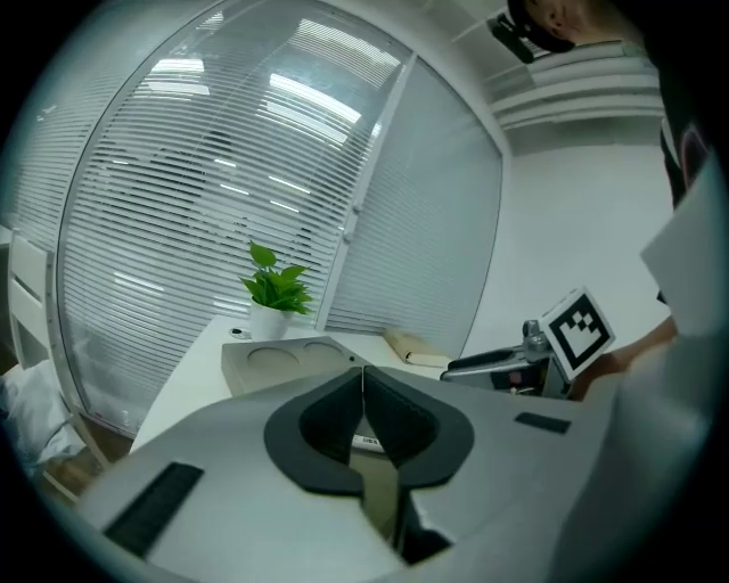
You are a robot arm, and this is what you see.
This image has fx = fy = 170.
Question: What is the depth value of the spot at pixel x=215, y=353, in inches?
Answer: The camera is 9.8 in from the spot at pixel x=215, y=353.

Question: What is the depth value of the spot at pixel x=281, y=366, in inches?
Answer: The camera is 9.3 in from the spot at pixel x=281, y=366.

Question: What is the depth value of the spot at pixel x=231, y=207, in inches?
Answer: The camera is 14.9 in from the spot at pixel x=231, y=207.

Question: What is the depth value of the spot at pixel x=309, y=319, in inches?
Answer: The camera is 21.7 in from the spot at pixel x=309, y=319.

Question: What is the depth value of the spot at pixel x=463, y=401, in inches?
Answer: The camera is 2.5 in from the spot at pixel x=463, y=401.

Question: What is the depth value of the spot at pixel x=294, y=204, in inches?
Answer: The camera is 18.2 in from the spot at pixel x=294, y=204.

